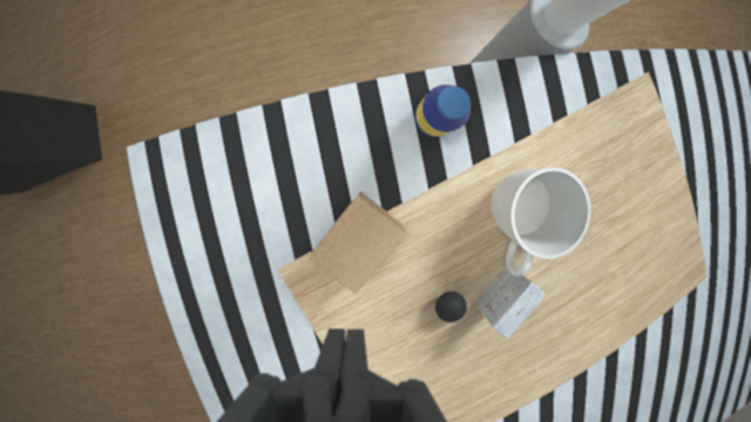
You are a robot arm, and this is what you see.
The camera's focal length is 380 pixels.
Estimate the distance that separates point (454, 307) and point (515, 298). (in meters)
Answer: 0.08m
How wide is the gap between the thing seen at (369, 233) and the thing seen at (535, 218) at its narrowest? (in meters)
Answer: 0.11m
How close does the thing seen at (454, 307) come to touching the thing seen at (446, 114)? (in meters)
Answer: 0.19m
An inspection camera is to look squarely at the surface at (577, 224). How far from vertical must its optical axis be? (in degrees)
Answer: 87°
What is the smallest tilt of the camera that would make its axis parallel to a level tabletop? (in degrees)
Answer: 83°
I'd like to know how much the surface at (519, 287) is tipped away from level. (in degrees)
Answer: 89°
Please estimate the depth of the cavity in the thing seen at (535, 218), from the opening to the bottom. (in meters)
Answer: 0.09m
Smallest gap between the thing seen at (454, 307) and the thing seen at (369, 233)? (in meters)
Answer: 0.09m
